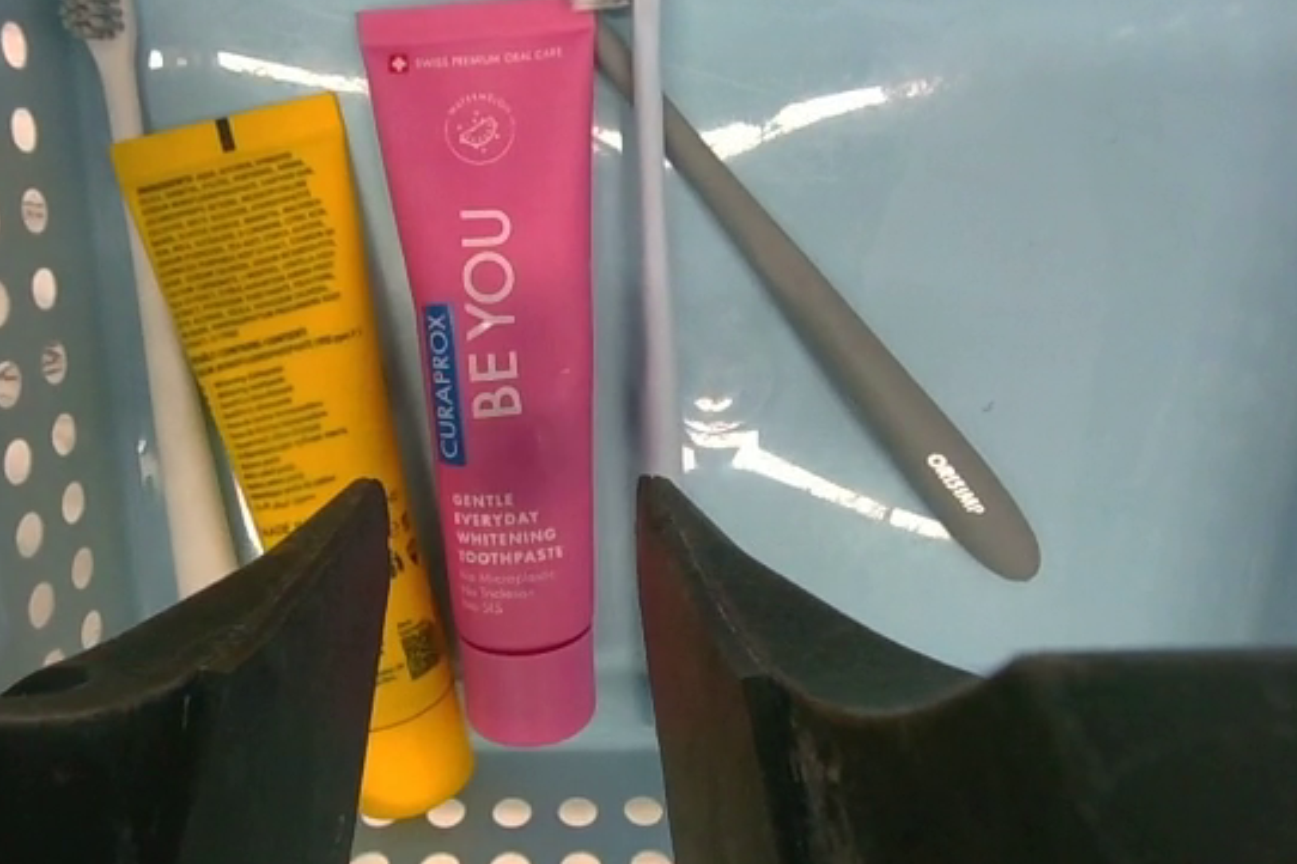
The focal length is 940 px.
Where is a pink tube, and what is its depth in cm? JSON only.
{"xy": [479, 84], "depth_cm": 17.8}
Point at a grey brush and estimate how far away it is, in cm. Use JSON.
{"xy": [920, 439], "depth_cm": 20.2}
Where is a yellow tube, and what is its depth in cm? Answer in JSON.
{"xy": [240, 199], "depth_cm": 18.5}
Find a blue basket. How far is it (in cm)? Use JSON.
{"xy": [984, 37], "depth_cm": 18.8}
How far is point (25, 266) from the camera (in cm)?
17.1
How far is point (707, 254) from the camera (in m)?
0.20
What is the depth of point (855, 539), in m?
0.22
